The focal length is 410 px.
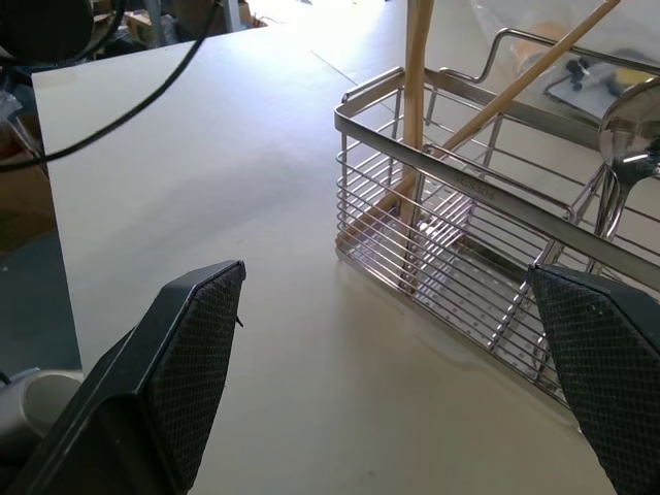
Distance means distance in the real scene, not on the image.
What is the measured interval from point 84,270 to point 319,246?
198 mm

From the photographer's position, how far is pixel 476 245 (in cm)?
34.9

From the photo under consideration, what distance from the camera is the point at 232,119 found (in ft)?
1.639

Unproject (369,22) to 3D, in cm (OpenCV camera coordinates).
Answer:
(8.2, -40.8, 73.2)

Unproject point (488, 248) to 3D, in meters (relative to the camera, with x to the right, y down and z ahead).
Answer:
(0.141, 0.001, 0.350)

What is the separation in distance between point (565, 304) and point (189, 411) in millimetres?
77

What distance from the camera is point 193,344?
0.070 m

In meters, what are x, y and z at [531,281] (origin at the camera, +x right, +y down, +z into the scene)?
(0.052, 0.009, 0.101)

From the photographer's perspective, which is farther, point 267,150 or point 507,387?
point 267,150

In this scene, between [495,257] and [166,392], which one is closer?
[166,392]

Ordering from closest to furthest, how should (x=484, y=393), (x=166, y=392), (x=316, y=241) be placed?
(x=166, y=392)
(x=484, y=393)
(x=316, y=241)

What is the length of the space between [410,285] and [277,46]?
516 millimetres

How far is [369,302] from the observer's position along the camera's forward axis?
1.037 ft

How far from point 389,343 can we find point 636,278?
16.5cm

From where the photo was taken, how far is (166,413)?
0.061m

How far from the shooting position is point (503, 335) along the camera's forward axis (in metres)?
0.275

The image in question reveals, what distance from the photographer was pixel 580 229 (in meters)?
0.163

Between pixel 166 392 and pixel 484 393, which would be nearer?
pixel 166 392

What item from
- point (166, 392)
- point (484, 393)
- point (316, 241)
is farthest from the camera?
point (316, 241)

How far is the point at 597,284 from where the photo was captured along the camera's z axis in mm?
79

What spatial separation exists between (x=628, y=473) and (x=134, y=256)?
353 mm

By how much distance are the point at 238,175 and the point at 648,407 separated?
39.9 centimetres

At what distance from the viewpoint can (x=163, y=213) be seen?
382 millimetres
